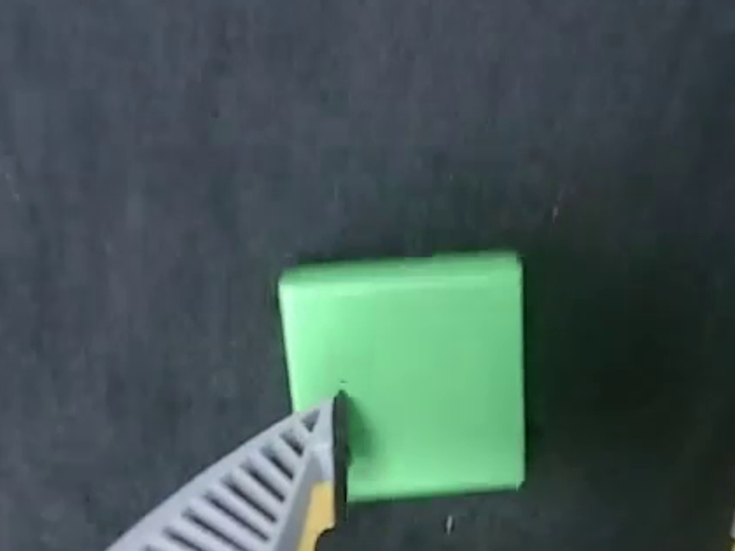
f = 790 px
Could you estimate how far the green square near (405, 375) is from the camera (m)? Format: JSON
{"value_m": 0.11}

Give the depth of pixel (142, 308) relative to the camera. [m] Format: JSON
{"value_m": 0.11}

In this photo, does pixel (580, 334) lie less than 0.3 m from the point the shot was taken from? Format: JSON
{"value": true}

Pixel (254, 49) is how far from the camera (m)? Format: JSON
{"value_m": 0.10}

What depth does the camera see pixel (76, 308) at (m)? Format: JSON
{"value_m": 0.11}

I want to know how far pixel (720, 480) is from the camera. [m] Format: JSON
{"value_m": 0.12}

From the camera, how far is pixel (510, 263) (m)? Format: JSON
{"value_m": 0.11}

